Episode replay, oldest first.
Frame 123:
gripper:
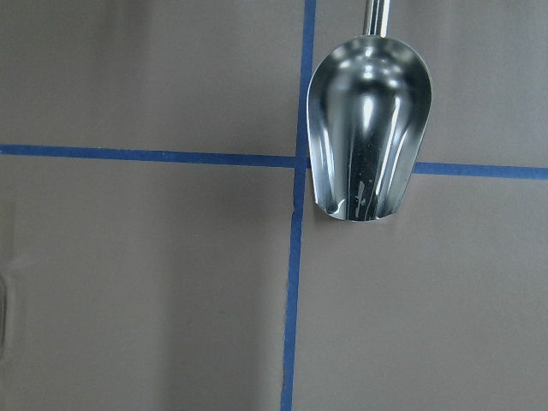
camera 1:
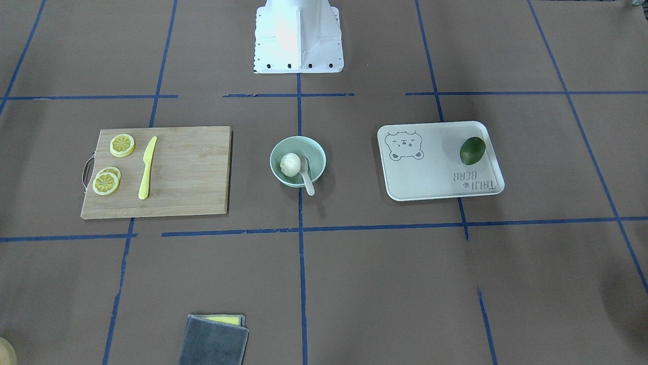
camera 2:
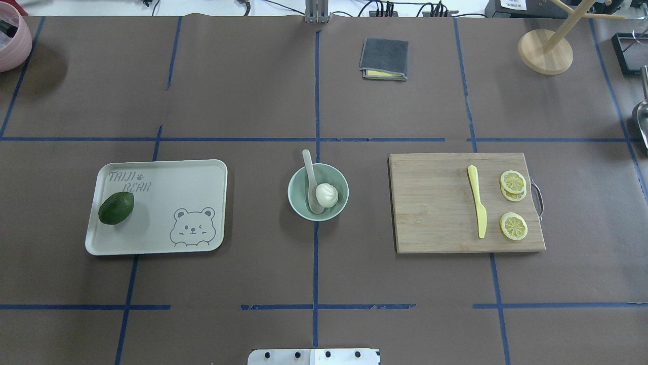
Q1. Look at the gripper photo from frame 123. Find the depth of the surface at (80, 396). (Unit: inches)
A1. 14.5

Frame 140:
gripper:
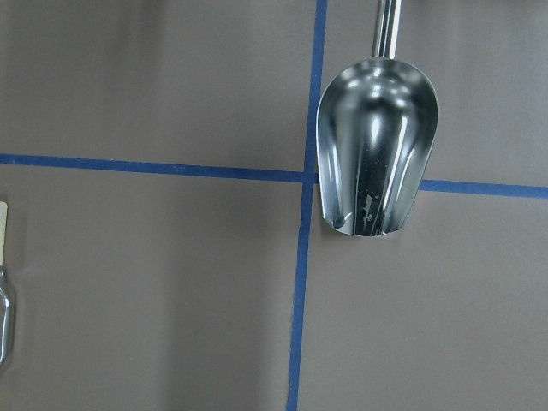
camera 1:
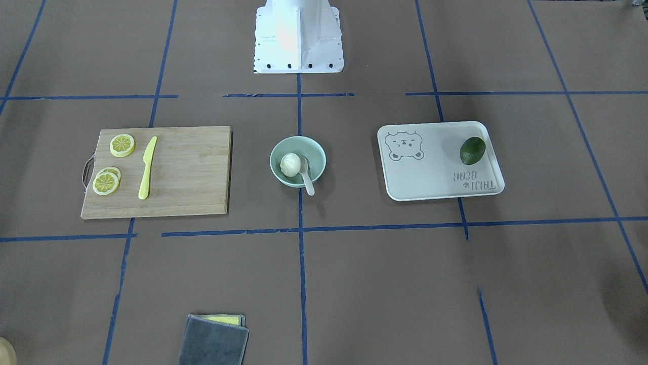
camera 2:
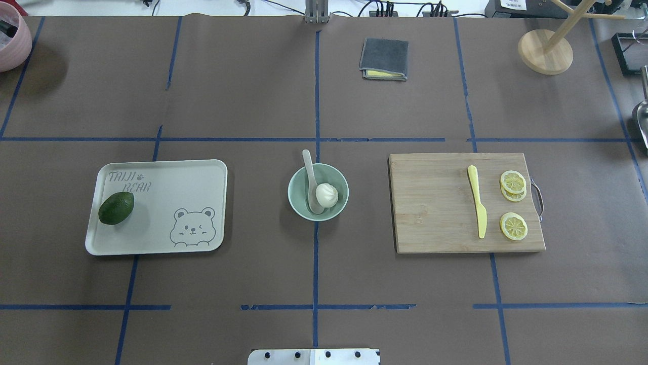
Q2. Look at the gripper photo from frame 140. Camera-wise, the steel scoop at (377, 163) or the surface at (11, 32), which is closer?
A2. steel scoop at (377, 163)

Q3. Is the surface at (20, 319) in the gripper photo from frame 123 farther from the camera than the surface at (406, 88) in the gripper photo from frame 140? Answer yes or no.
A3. Yes

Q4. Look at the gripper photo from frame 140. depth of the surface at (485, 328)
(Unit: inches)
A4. 13.6

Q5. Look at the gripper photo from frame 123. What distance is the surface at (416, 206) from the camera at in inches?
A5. 13.7

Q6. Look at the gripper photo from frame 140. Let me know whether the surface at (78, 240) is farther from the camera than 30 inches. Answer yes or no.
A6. No

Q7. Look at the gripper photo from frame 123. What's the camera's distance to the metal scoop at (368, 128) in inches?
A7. 12.5

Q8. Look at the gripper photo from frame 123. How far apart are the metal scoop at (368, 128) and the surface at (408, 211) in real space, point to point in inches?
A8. 3.3

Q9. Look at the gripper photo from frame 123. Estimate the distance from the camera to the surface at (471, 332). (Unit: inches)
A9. 13.4

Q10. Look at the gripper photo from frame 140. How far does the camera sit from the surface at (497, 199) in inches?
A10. 13.7

